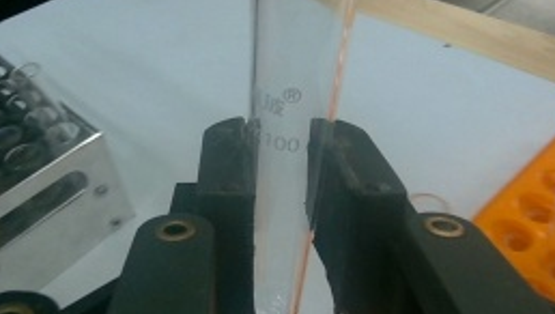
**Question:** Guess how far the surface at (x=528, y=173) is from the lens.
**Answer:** about 0.245 meters

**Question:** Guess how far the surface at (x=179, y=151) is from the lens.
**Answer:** about 0.342 meters

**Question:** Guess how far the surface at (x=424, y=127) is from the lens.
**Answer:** about 0.346 meters

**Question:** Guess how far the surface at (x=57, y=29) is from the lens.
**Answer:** about 0.482 meters

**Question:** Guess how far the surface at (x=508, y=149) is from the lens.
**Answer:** about 0.326 meters

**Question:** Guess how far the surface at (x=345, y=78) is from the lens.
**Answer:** about 0.393 meters

